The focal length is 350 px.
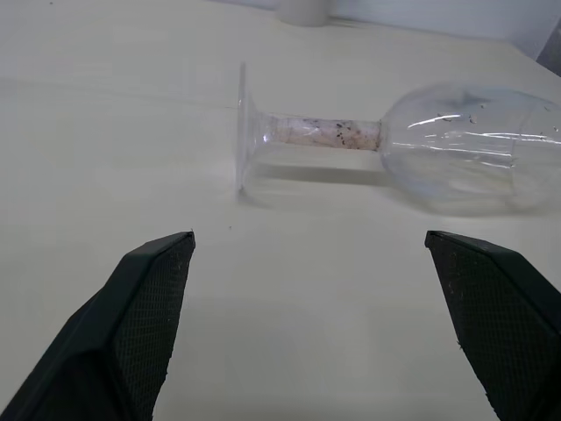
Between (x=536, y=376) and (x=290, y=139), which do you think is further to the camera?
(x=290, y=139)

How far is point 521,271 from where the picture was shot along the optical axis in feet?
0.230

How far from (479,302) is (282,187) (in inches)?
6.35

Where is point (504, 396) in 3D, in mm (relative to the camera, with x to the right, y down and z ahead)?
(46, 37, 69)

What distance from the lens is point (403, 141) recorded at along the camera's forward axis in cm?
22.9

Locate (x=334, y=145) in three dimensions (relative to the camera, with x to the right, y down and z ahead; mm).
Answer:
(38, -42, 219)

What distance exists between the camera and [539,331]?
6.0cm

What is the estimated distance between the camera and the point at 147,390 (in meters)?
0.069

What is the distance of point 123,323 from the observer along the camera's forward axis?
6.0 centimetres

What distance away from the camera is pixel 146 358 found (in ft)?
0.224

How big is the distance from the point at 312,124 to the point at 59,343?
187 millimetres

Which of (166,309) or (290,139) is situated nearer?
(166,309)

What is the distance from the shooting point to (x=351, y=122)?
0.709 feet

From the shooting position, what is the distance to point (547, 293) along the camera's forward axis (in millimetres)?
65

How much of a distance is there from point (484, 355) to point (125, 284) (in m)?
0.078

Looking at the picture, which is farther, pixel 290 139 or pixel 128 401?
pixel 290 139

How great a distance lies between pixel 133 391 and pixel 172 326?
0.067 ft

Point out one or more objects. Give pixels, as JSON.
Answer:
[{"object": "wine glass", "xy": [394, 144]}]
